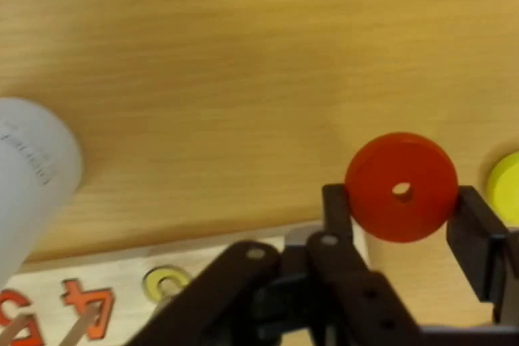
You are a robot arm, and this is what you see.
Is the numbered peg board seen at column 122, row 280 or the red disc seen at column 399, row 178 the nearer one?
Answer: the red disc
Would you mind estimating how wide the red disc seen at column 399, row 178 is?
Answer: roughly 3.4 centimetres
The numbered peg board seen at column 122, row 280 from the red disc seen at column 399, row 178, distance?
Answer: roughly 17.4 centimetres
